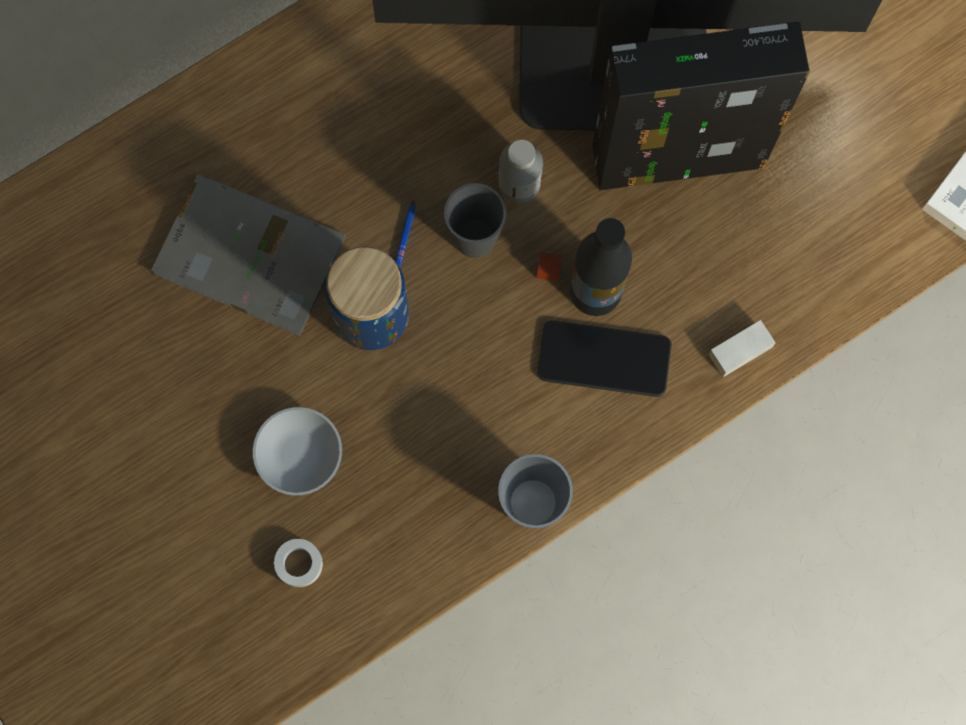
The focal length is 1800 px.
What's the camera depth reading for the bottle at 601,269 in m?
around 1.91 meters
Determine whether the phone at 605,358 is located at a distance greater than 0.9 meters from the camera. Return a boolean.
true
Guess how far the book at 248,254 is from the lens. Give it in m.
around 2.07 meters
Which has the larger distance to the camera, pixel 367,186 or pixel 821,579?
pixel 821,579
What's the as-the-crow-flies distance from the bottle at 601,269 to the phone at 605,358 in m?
around 0.17 meters
